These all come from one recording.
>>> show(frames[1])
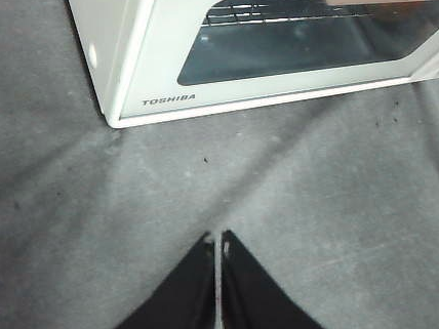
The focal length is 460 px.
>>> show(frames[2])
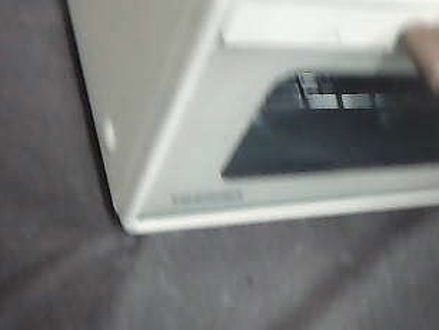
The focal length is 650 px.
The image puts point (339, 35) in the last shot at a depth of 24.5 centimetres.
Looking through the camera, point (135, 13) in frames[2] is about 29.3 centimetres away.
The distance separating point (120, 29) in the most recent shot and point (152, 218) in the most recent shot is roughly 9.7 centimetres.
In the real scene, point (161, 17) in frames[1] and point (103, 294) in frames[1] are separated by 18.4 centimetres, point to point.
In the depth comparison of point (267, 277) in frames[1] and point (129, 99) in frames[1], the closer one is point (267, 277) in frames[1].
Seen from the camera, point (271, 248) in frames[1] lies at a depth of 36.6 centimetres.
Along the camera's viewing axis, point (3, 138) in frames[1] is 33.5 centimetres out.
